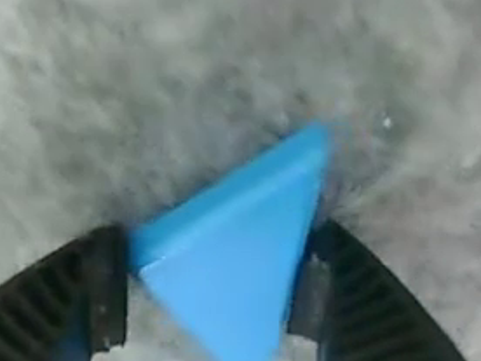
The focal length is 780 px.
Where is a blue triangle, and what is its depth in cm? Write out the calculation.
Position in the image: (237, 232)
Opposite edges: (149, 223), (299, 263)
Size in the image = √((299 − 149)² + (263 − 223)²) = 155 px
Physical size ≈ 2.2 cm
Distance = focal length × physical size / size in the image = 780 × 2.2 / 155 = 11.1 cm
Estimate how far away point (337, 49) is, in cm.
10.4
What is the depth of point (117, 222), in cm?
11.6
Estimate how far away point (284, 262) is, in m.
0.108
